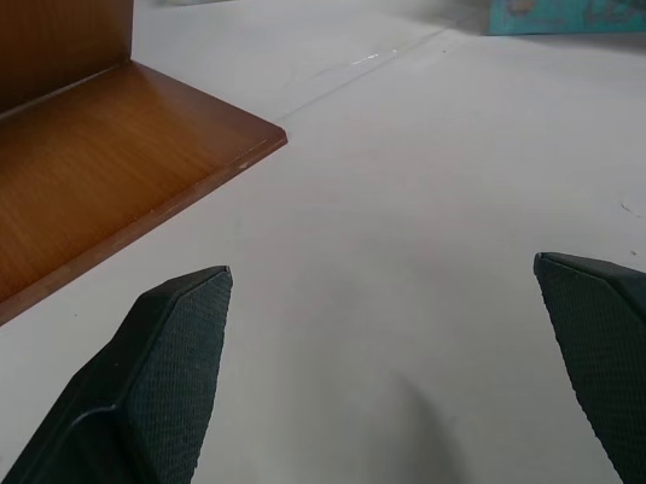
The spot at pixel (x=118, y=281) and the spot at pixel (x=505, y=9): which is further from the camera?
the spot at pixel (x=505, y=9)

Need to know the nearer one: the spot at pixel (x=237, y=133) or the spot at pixel (x=578, y=355).
the spot at pixel (x=578, y=355)

What is the range offset of the spot at pixel (x=213, y=238) behind the spot at pixel (x=626, y=406), in m?
approx. 0.159m

distance from camera to the spot at pixel (x=303, y=60), in m?
approx. 0.362m

How far is it from the spot at pixel (x=505, y=9) over to the spot at pixel (x=578, y=355), in m?
approx. 0.322m

Find the distance between the spot at pixel (x=118, y=281) and the spot at pixel (x=303, y=60). In m, please.
approx. 0.226m

